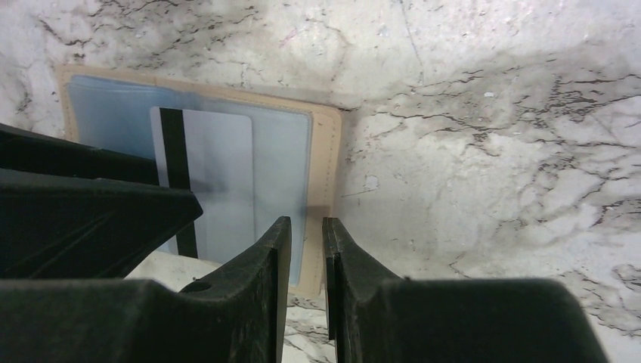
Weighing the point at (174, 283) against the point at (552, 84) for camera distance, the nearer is the point at (552, 84).
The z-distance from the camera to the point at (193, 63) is 16.0 centimeters.
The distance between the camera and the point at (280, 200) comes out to 17.1 centimeters.
